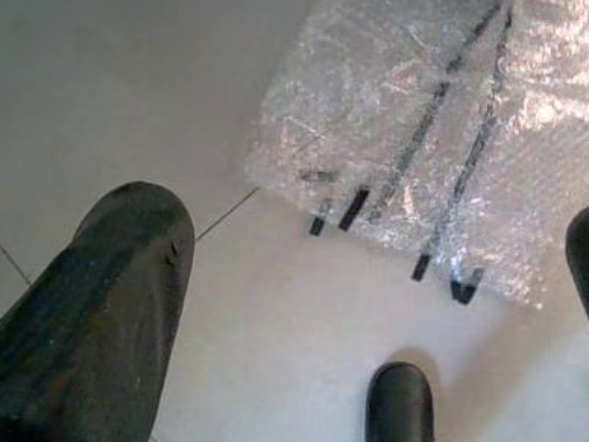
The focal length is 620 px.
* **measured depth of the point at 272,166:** 674mm
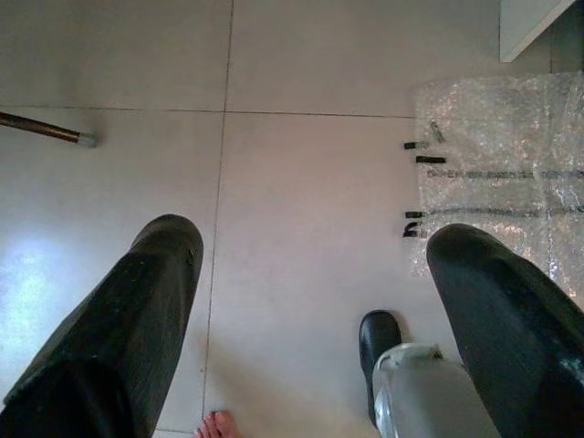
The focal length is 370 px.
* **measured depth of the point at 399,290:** 624mm
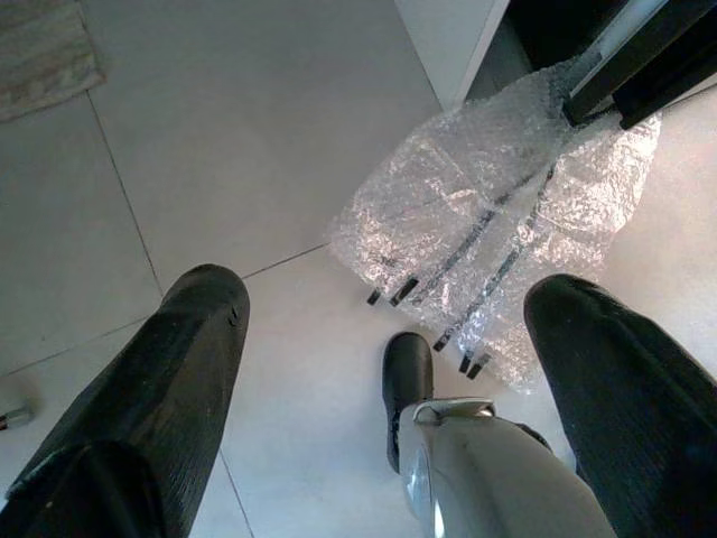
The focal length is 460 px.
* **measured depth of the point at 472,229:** 629mm
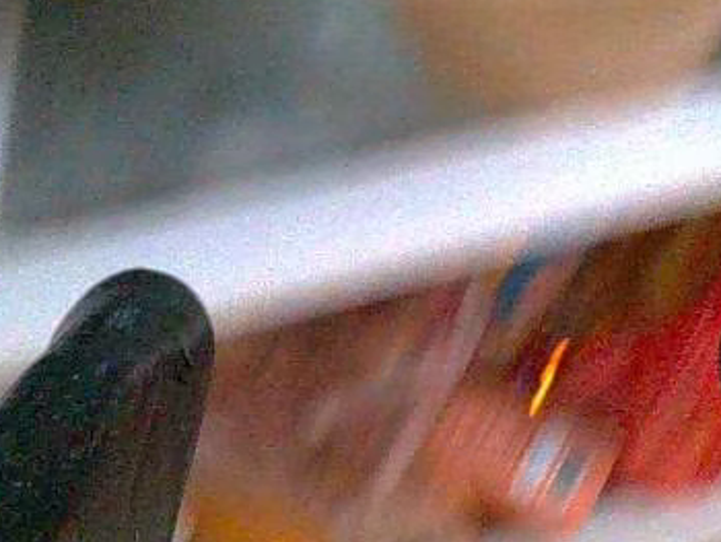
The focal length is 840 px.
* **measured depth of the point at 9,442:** 68mm
